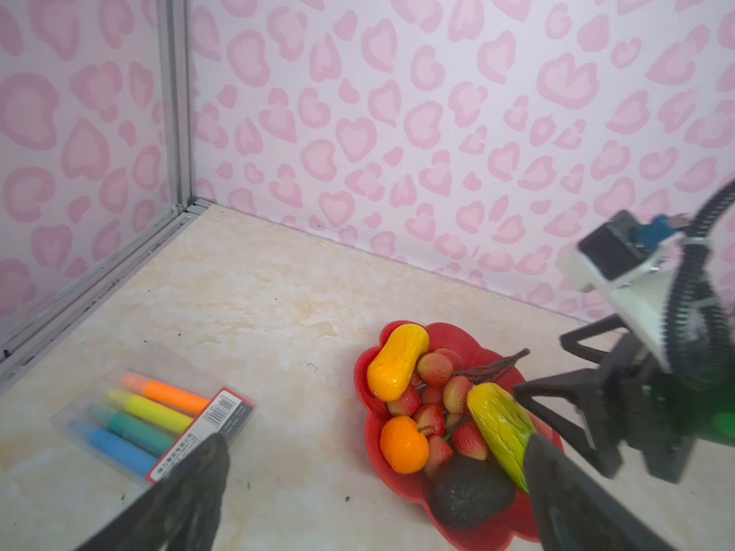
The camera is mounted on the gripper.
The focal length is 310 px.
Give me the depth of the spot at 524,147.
54.2 cm or so.

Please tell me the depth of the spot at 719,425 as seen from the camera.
17.0 cm from the camera.

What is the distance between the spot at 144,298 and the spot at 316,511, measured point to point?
Around 31.6 cm.

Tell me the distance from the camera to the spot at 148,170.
The depth is 52.7 cm.

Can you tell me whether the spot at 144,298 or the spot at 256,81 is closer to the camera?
The spot at 144,298 is the nearer one.

